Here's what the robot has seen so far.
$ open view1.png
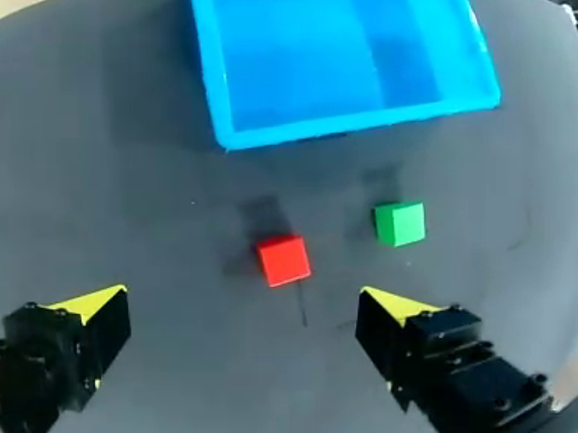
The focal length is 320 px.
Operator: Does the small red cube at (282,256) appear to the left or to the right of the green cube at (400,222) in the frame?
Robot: left
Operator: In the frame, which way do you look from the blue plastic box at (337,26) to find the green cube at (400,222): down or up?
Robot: down
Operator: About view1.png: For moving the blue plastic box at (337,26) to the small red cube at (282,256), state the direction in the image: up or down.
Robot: down
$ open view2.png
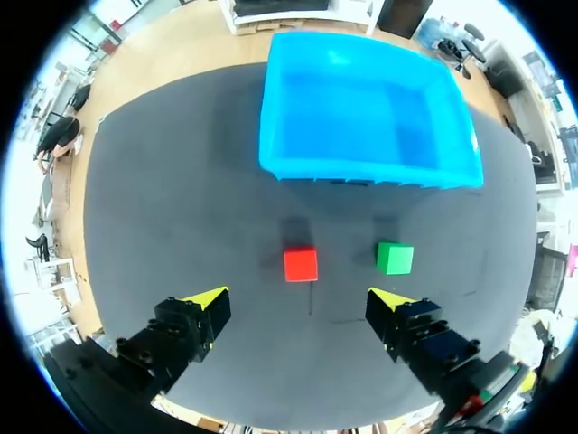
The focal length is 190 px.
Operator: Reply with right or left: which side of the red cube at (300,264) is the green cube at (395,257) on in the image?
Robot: right
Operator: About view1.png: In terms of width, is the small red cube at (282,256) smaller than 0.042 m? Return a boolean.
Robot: true
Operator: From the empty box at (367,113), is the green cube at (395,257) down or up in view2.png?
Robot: down
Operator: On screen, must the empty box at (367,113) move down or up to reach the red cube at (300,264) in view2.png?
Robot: down
